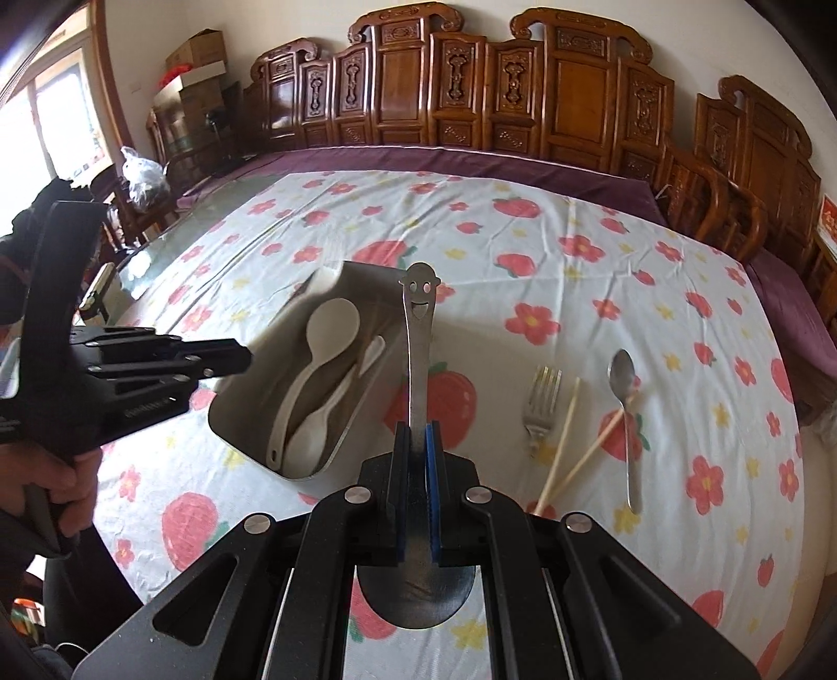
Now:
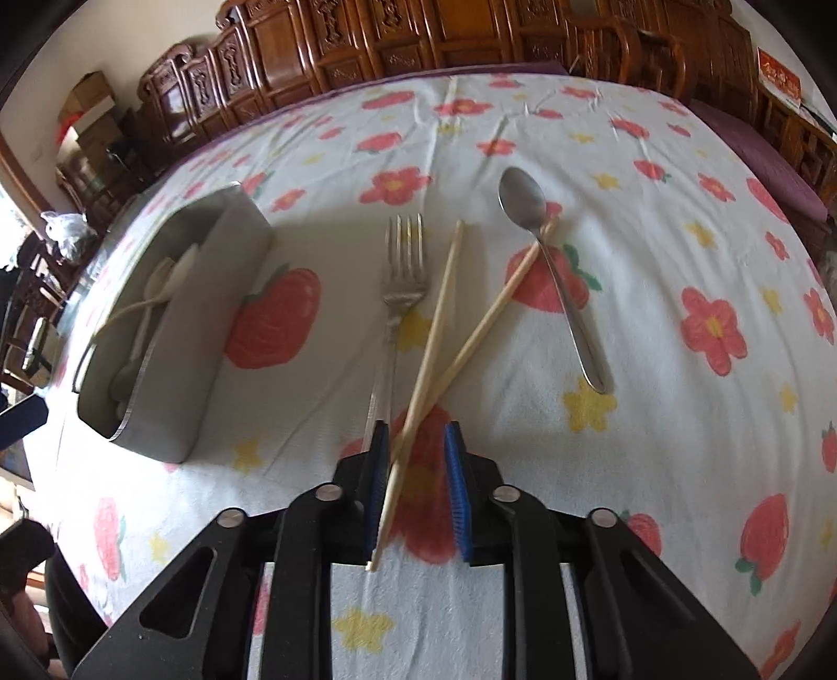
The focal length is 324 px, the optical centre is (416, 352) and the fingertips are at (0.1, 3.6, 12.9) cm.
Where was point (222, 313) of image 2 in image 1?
[391, 391]
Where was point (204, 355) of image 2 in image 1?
[374, 423]
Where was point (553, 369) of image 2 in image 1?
[613, 494]
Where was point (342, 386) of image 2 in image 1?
[494, 480]
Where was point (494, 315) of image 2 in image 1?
[589, 456]
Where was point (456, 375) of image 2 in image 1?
[564, 488]
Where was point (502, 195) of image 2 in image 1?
[611, 371]
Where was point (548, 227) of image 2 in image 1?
[631, 399]
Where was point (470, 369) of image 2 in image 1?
[572, 486]
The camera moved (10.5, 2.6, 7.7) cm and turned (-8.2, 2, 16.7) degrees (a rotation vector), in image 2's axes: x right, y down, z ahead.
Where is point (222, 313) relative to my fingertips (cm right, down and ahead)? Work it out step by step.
Same point in image 1: (391, 391)
Lens distortion: too large to triangulate
Depth: about 18.6 cm
Right of the camera: about -12.9 cm
Down from the camera: about -2.6 cm
From the fingertips = (right, down, depth) - fingertips = (-12.9, -2.6, 18.6) - (0.1, 3.6, 12.9) = (-13.0, -6.2, 5.7) cm
Between the fingers? no
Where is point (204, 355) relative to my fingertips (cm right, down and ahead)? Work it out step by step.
Same point in image 1: (374, 423)
Lens distortion: too large to triangulate
Depth: about 17.2 cm
Right of the camera: about -13.3 cm
Down from the camera: about 0.2 cm
From the fingertips = (right, down, depth) - fingertips = (-13.3, 0.2, 17.2) - (0.1, 3.6, 12.9) = (-13.4, -3.4, 4.3) cm
Between the fingers? no
